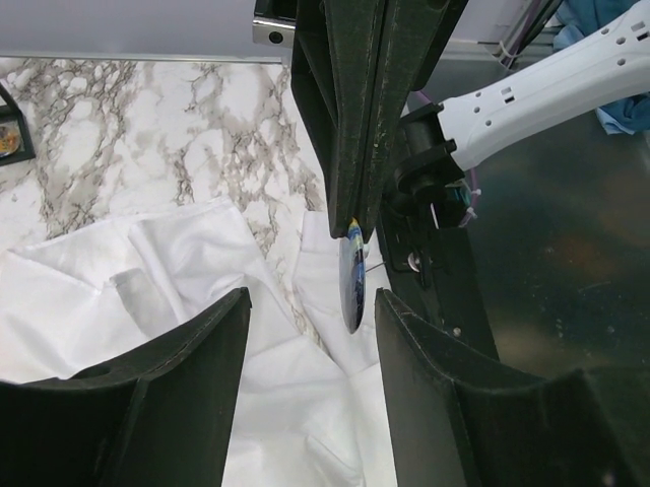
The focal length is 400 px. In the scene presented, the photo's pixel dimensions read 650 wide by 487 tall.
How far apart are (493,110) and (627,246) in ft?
1.199

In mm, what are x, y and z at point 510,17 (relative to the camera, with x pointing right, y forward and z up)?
(302, 650, 382)

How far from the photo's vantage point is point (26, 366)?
1.230 feet

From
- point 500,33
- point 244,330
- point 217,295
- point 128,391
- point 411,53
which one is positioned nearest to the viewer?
point 128,391

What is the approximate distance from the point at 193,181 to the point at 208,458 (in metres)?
0.450

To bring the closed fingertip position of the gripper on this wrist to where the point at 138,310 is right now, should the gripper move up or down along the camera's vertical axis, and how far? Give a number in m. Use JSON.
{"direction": "down", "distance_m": 0.038}

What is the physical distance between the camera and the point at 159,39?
1.848 feet

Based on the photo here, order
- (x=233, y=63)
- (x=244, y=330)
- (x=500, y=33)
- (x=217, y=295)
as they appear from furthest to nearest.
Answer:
(x=500, y=33) > (x=233, y=63) > (x=217, y=295) > (x=244, y=330)

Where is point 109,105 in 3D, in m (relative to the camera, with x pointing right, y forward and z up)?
(-0.291, 0.525, 0.191)

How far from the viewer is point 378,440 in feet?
1.360

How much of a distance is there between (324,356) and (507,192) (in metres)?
0.362

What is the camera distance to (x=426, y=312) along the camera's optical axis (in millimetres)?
488

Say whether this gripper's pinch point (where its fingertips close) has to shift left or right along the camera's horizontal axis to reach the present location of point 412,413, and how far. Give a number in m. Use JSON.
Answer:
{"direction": "right", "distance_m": 0.025}

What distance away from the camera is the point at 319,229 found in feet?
1.648

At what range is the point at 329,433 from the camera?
1.191 feet

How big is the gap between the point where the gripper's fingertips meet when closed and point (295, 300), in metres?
0.321

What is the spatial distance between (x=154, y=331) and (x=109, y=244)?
0.142 meters

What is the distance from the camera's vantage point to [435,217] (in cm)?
53.6

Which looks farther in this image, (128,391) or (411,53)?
(411,53)

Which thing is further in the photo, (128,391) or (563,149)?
(563,149)

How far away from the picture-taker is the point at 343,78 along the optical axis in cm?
12.0

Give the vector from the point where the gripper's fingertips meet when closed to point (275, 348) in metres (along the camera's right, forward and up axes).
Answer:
(-0.049, 0.272, -0.088)

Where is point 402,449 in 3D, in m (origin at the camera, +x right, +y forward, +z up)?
(0.018, 0.097, -0.050)

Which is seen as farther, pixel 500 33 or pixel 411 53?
pixel 500 33

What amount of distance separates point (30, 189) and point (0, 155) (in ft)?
0.178

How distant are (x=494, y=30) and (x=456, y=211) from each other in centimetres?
36.5

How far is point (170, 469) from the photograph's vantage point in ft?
0.249
